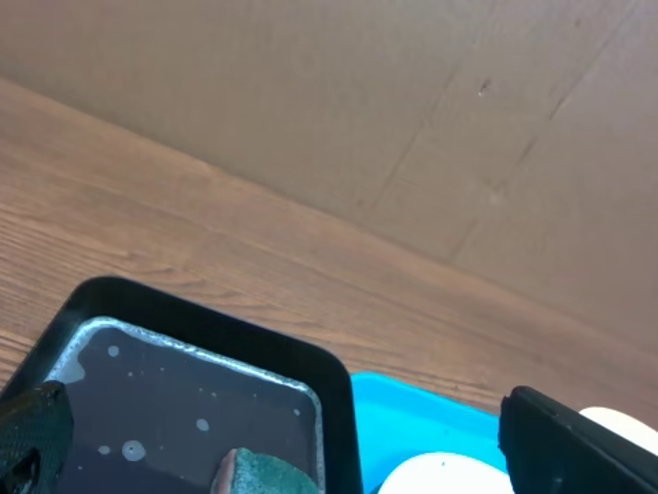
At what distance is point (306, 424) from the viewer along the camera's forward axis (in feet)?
0.978

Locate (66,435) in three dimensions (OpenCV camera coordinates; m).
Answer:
(-0.055, 0.040, 0.089)

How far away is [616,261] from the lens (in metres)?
0.698

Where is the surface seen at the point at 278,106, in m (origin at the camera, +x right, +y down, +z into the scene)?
(-0.065, -0.180, 0.568)

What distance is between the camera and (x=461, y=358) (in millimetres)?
477

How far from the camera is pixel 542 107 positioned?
0.585 metres

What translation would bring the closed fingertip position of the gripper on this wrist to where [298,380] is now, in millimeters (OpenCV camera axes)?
(-13, 61, 222)

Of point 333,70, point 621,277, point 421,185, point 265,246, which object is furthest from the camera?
point 621,277

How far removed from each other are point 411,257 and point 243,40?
1.181ft

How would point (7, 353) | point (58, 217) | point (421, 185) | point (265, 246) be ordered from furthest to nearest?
1. point (421, 185)
2. point (265, 246)
3. point (58, 217)
4. point (7, 353)

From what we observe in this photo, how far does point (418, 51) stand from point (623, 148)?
0.305 m

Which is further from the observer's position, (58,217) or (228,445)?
(58,217)

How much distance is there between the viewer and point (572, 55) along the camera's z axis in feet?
1.826

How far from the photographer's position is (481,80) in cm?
56.5

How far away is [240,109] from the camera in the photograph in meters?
0.567

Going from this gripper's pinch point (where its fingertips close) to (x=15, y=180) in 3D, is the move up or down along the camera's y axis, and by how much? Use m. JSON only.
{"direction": "up", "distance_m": 0.093}

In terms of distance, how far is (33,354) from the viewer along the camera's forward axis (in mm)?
228

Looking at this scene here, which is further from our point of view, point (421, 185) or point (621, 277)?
point (621, 277)

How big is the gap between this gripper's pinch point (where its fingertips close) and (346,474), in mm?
191

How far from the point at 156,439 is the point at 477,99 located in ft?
1.730

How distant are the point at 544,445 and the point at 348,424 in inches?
8.35

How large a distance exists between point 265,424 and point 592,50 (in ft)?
1.856

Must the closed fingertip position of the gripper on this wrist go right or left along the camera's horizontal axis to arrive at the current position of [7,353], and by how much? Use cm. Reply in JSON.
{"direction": "left", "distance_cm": 18.0}

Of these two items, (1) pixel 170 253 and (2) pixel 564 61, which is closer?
(1) pixel 170 253

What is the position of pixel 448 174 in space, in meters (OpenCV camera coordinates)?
(0.162, -0.098, 0.622)

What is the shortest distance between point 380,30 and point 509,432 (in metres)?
0.526

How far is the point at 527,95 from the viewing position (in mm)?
577
